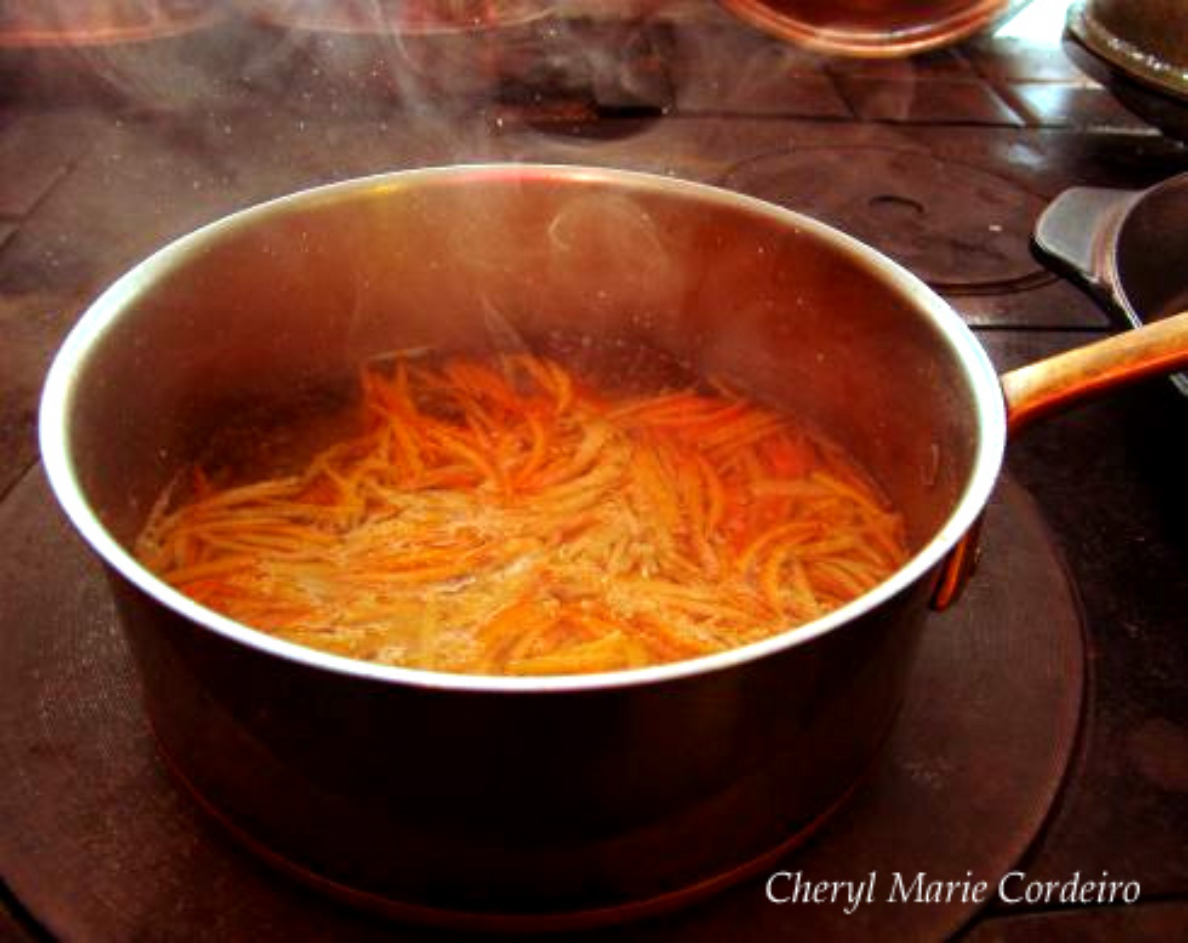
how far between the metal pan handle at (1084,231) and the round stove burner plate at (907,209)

Just about 11.7 centimetres.

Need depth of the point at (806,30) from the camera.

It's 59.9 centimetres away.

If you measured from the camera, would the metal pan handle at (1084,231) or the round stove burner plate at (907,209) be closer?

The metal pan handle.

